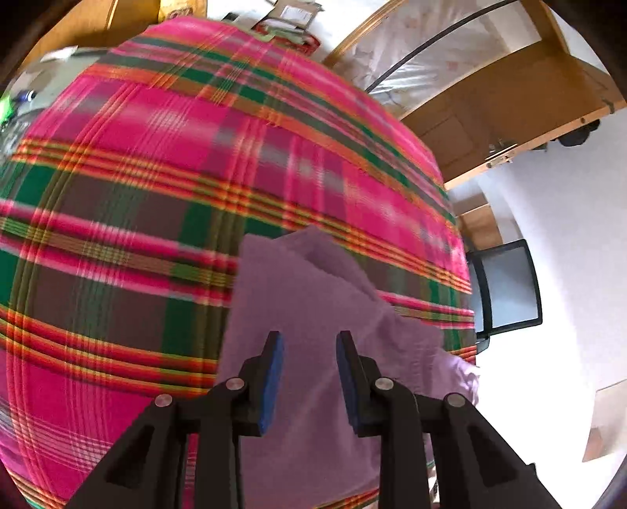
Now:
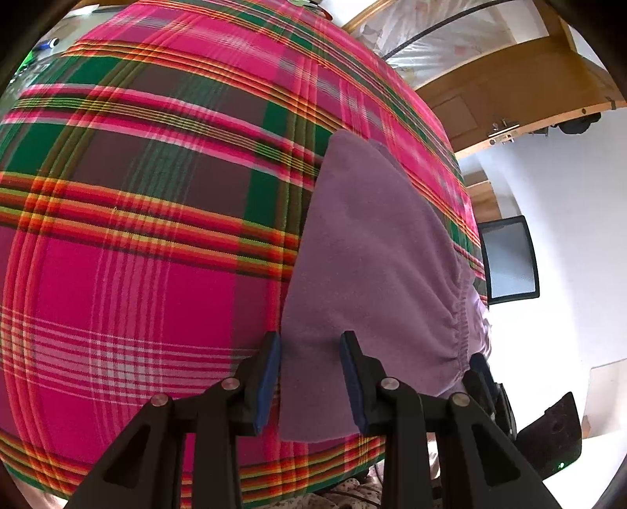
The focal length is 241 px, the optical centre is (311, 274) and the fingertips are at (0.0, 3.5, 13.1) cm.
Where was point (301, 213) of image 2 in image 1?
[220, 336]
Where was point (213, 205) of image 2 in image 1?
[135, 341]
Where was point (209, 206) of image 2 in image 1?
[131, 343]
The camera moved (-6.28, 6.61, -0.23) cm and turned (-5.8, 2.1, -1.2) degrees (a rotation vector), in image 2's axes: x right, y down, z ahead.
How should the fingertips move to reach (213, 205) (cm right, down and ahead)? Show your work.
Match in image 1: (135, 341)
Lens distortion: too large to triangulate
Depth by eye ≈ 12.0 cm
Right of the camera ≈ -5.3 cm
Down from the camera ≈ -3.8 cm
From the fingertips = (right, down, depth) - fingertips = (-5.3, -3.8, 12.0) - (0.0, 3.5, 13.1) = (-5.3, -7.3, -1.1) cm
Between the fingers? no
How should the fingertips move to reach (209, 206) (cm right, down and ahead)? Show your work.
Match in image 1: (131, 343)
Lens distortion: too large to triangulate
Depth by eye ≈ 11.9 cm
Right of the camera ≈ -5.6 cm
Down from the camera ≈ -3.7 cm
From the fingertips = (right, down, depth) - fingertips = (-5.6, -3.7, 11.9) - (0.0, 3.5, 13.1) = (-5.6, -7.2, -1.2) cm
Between the fingers? no
